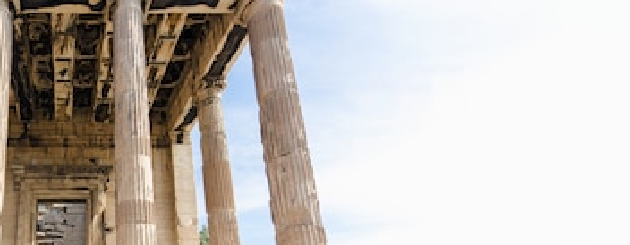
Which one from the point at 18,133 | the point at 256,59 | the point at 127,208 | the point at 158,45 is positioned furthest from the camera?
the point at 18,133

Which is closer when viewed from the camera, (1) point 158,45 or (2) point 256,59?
(2) point 256,59

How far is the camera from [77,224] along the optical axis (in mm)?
24661

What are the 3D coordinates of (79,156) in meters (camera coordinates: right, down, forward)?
(-7.46, 1.08, 20.02)

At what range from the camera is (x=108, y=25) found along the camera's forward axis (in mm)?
15082

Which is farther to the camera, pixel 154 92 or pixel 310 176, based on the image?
pixel 154 92

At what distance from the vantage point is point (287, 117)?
41.3 ft

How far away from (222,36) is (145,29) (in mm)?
2095

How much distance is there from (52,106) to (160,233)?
5.31 m

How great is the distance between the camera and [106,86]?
18.8 m

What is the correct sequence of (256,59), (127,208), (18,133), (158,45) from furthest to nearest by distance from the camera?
(18,133) > (158,45) > (256,59) > (127,208)

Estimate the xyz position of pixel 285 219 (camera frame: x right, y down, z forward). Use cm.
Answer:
(-57, 178, 1203)

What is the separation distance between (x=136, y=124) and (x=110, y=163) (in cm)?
881

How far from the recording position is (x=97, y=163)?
786 inches

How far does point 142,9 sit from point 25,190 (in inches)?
350

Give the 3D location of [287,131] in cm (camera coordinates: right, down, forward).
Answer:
(-56, 17, 1250)

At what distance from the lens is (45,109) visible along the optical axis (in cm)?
2007

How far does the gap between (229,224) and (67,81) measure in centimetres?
654

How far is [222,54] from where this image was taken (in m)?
16.4

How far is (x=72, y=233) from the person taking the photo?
80.0 feet

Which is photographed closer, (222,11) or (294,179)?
(294,179)

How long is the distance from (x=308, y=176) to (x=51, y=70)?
31.7ft

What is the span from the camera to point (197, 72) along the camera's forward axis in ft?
57.1
